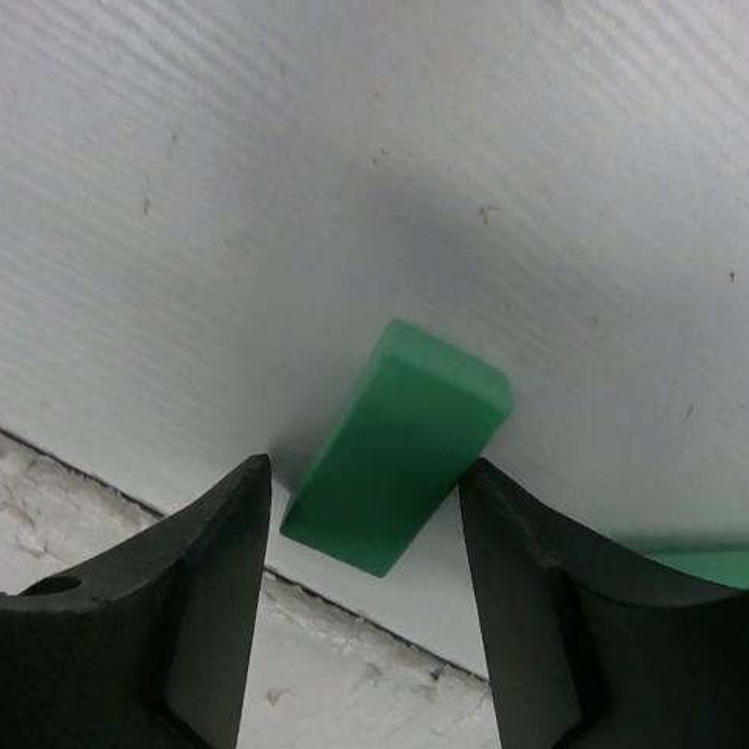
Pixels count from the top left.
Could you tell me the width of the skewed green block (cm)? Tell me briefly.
Looks like 2.9 centimetres.
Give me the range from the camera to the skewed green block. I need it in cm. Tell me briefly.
13.2 centimetres.
